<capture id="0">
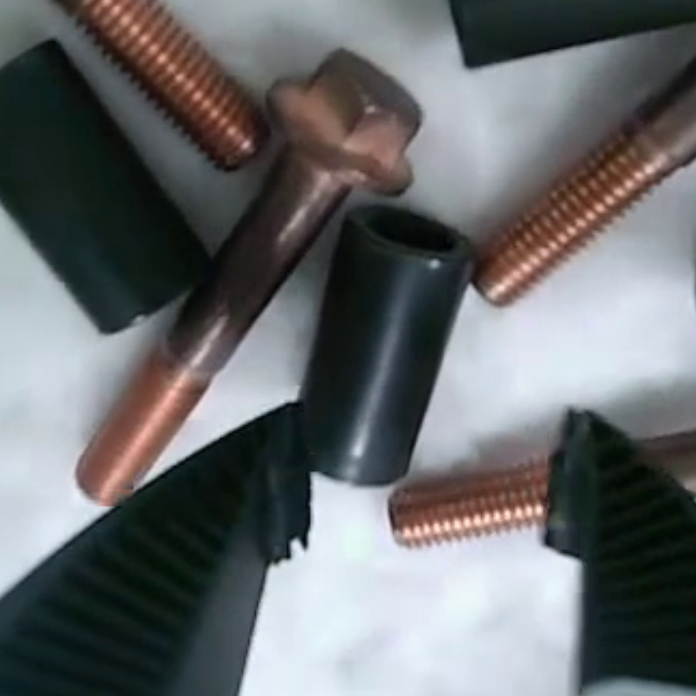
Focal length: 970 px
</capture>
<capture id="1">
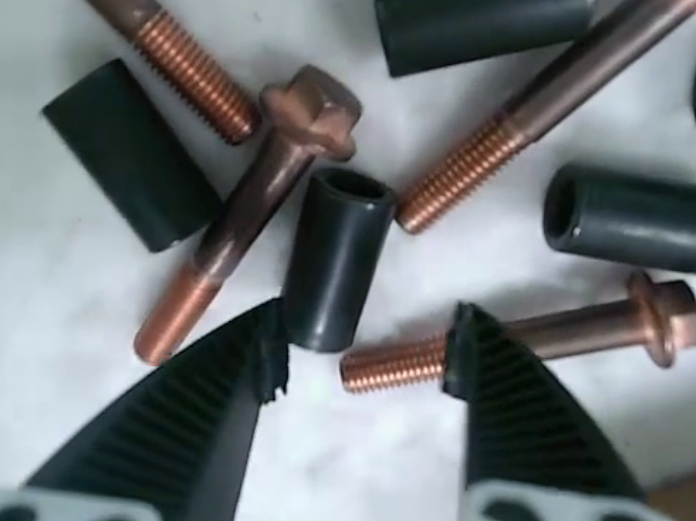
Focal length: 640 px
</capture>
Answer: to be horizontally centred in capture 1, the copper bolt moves left.
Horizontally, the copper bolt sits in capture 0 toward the right.
